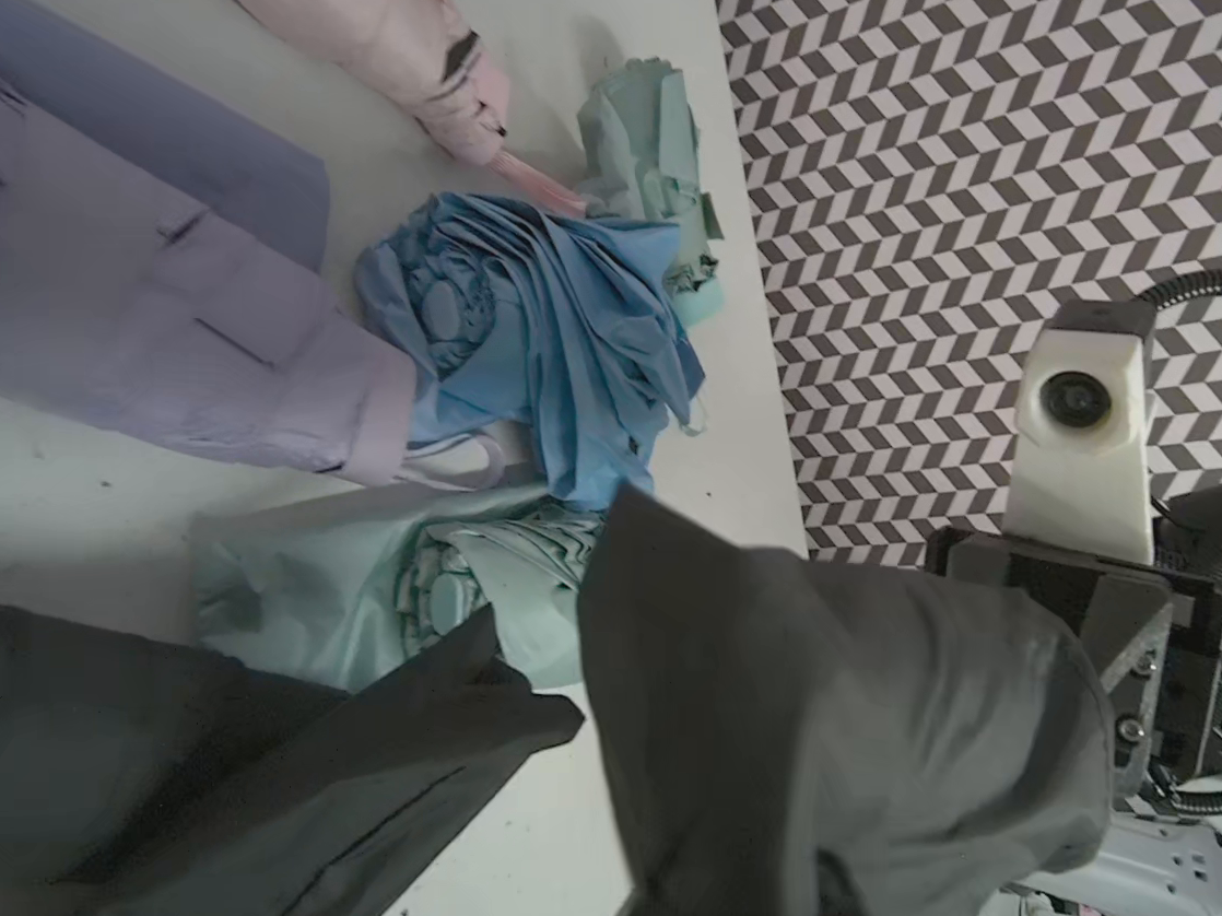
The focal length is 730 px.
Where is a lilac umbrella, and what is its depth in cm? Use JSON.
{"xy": [82, 314], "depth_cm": 18.7}
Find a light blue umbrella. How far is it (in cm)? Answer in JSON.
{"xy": [561, 325], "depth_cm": 32.7}
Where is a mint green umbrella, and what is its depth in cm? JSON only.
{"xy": [650, 144], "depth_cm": 46.8}
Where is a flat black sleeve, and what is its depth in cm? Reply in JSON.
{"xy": [301, 837], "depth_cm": 19.5}
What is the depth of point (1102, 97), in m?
0.636
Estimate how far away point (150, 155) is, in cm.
23.0
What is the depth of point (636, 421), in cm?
39.1
